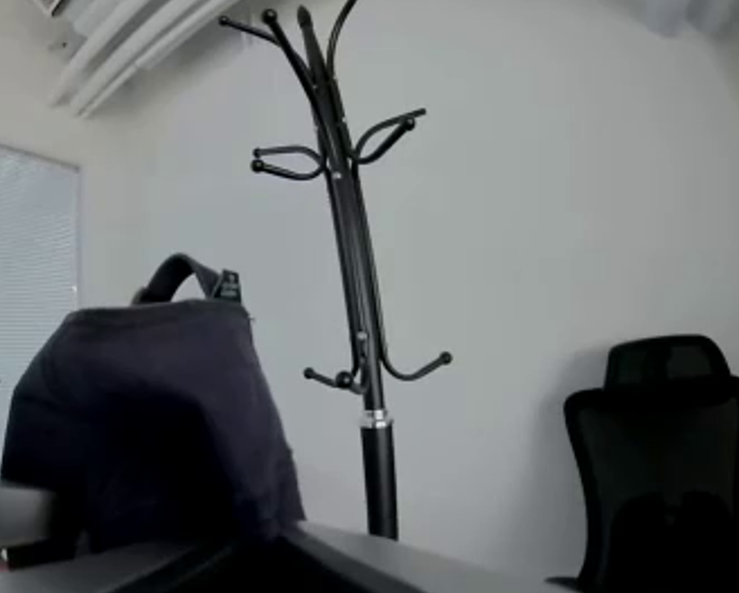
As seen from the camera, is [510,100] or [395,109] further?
[395,109]

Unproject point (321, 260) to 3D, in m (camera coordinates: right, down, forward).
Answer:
(-0.171, -0.133, 1.246)

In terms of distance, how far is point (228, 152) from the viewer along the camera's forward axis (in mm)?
1457

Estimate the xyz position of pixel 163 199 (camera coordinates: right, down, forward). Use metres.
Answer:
(-1.047, -0.557, 1.570)

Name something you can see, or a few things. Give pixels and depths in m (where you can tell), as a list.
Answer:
- bag (140, 422)
- stand (350, 278): 0.505 m

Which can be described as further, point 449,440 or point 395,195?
point 395,195

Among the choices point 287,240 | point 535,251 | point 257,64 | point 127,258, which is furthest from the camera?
point 127,258

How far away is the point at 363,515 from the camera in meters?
1.084

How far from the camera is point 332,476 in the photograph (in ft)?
3.735

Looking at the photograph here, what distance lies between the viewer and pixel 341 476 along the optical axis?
44.41 inches

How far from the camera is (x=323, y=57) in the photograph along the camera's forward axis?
57.2 cm

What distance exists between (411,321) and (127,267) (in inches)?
62.22

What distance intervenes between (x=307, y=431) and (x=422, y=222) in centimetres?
83.4

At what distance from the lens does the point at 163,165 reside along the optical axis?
160.9 centimetres

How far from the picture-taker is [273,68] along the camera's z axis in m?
1.421

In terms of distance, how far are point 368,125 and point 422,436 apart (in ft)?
3.566

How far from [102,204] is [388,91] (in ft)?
5.455

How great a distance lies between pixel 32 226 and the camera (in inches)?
47.16
